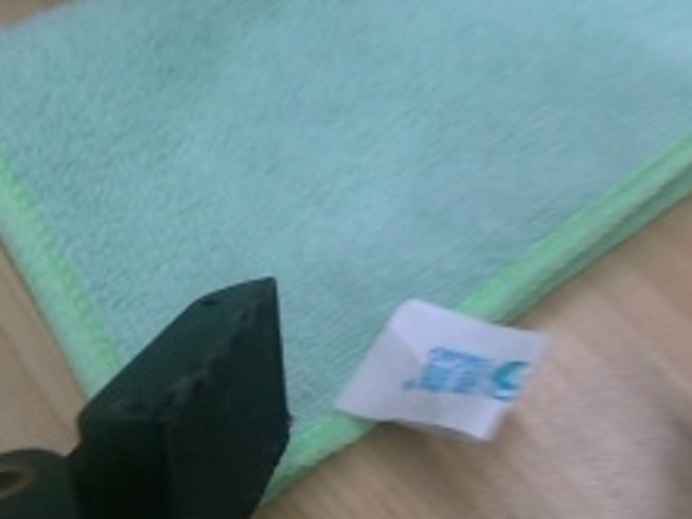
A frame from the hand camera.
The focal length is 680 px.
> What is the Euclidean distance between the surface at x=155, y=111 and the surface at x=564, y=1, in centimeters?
The distance separating the surface at x=155, y=111 and the surface at x=564, y=1 is roughly 10.1 centimeters.
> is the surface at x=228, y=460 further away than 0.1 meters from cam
no
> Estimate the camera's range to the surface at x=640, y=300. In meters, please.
The depth of the surface at x=640, y=300 is 0.125 meters.
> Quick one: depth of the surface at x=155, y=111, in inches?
The surface at x=155, y=111 sits 6.8 inches from the camera.
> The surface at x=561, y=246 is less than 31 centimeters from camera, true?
yes
